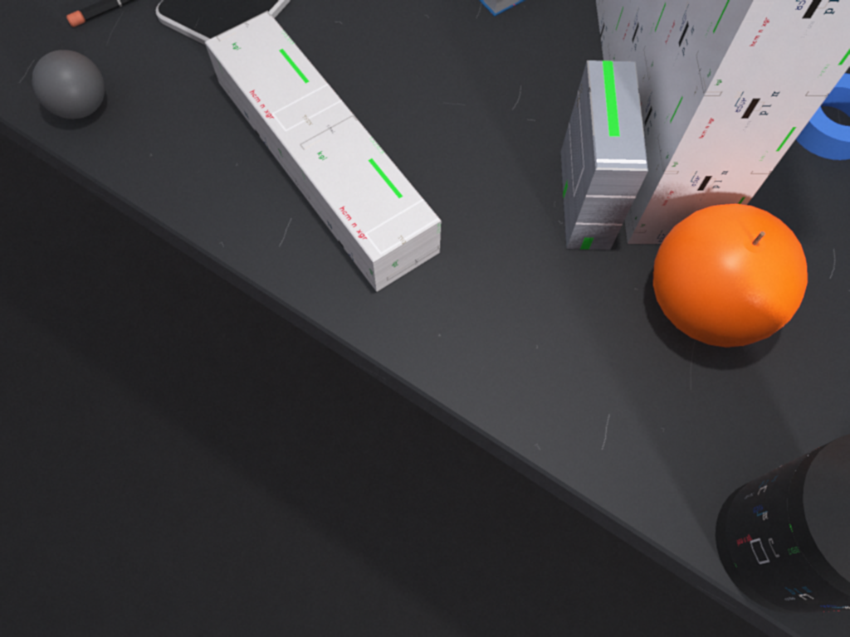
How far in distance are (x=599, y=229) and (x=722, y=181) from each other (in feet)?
0.237

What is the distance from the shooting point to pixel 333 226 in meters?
0.455

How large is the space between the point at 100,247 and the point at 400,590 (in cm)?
70.4

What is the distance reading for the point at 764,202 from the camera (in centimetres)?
48.0

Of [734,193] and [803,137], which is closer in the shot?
[734,193]

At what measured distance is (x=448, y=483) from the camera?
40.92 inches

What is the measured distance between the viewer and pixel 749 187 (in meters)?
0.409

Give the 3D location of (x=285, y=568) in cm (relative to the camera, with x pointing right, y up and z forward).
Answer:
(-18.5, -33.2, 99.3)

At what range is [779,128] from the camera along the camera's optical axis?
36.3 centimetres

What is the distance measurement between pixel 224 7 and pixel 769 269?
404 mm

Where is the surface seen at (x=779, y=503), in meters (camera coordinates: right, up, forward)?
(0.155, -0.081, 0.327)

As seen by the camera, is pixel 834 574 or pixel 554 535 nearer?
pixel 834 574

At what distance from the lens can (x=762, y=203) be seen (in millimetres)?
479

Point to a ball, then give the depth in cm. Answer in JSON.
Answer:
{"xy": [68, 84], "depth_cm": 46.8}

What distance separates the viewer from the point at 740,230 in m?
0.388

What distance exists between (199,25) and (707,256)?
14.85 inches

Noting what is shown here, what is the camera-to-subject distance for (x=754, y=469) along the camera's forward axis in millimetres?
411

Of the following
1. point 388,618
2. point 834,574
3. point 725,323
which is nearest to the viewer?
point 834,574
